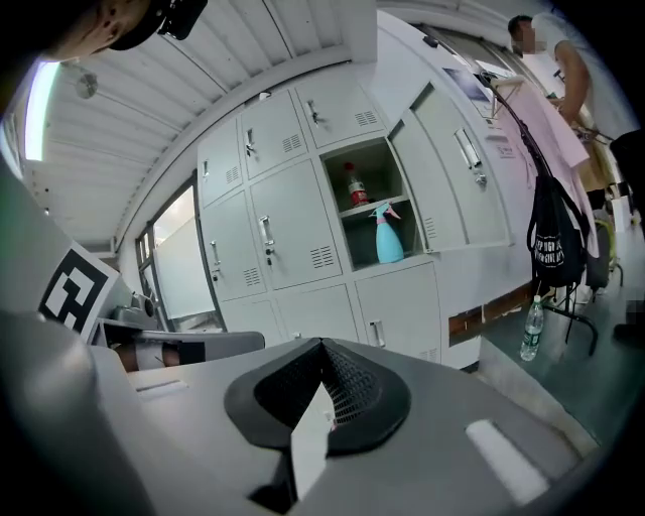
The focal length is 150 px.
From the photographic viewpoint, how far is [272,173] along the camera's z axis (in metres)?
0.51

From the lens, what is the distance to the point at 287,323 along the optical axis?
53.1 cm

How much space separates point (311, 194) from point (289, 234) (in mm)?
155

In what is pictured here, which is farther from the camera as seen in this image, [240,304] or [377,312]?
[240,304]

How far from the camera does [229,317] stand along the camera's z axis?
594 millimetres

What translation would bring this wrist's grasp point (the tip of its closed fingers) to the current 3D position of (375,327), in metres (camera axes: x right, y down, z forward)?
(0.178, 0.170, 0.357)

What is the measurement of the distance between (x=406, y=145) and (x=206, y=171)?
871 mm

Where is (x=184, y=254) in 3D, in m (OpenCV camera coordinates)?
(-1.737, -0.062, 1.527)

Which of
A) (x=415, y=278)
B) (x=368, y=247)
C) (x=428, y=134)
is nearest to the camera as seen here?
(x=428, y=134)

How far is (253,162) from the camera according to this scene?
1.720ft

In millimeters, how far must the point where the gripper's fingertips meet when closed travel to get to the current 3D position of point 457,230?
404

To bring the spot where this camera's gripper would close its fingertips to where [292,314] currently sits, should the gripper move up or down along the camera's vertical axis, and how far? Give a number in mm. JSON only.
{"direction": "down", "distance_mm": 147}

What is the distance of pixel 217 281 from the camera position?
596mm

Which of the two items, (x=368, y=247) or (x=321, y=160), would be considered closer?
(x=321, y=160)

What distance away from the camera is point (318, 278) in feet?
1.63

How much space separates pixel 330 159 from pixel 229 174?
43.7 cm

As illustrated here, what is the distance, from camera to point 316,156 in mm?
471

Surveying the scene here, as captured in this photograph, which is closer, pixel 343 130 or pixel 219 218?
pixel 343 130

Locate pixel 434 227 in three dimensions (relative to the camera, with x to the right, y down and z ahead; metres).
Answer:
(0.317, -0.091, 0.372)

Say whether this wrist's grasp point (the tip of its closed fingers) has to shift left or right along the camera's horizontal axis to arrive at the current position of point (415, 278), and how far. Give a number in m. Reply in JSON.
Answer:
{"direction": "right", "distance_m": 0.295}

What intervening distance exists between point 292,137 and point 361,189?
33.7 cm

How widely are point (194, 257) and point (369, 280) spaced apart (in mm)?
1961

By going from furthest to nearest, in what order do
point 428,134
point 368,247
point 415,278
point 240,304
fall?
point 368,247, point 240,304, point 415,278, point 428,134

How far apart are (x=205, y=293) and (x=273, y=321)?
1.51m

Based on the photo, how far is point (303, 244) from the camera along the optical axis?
0.50 metres

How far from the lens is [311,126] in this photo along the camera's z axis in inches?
18.30

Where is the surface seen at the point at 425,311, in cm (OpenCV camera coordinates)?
(33.3, 17.1, 42.6)
